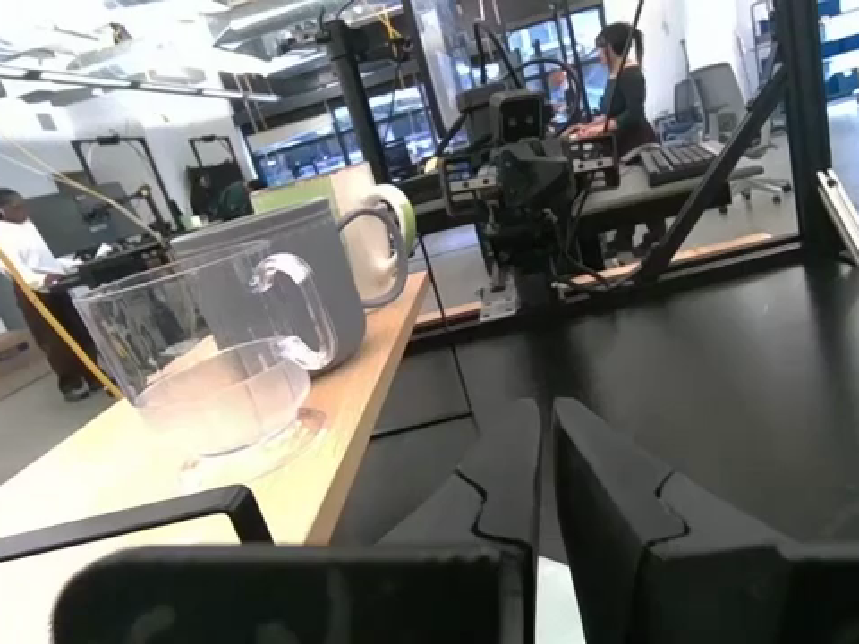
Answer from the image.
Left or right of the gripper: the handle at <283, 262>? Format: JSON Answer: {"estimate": "left"}
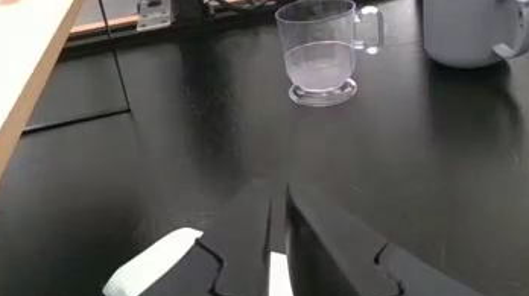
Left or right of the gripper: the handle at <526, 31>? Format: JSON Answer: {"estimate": "right"}
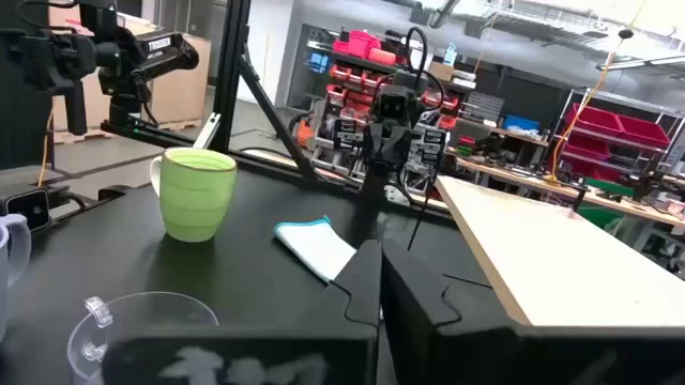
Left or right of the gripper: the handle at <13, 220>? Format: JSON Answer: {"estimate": "left"}
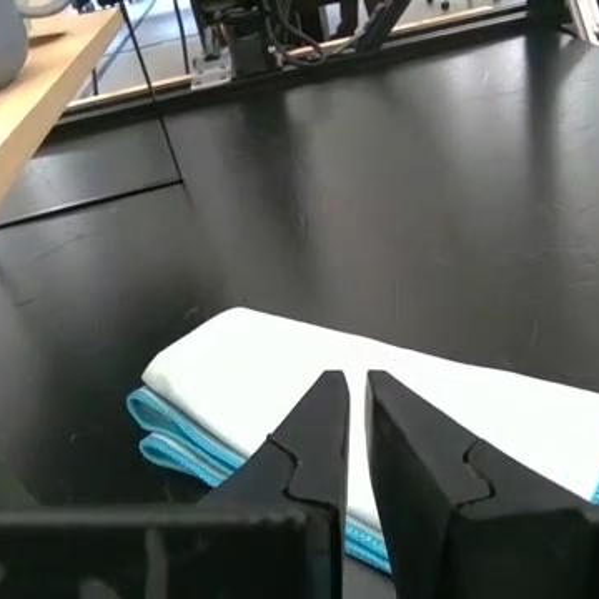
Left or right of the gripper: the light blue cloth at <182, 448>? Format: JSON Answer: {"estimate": "left"}
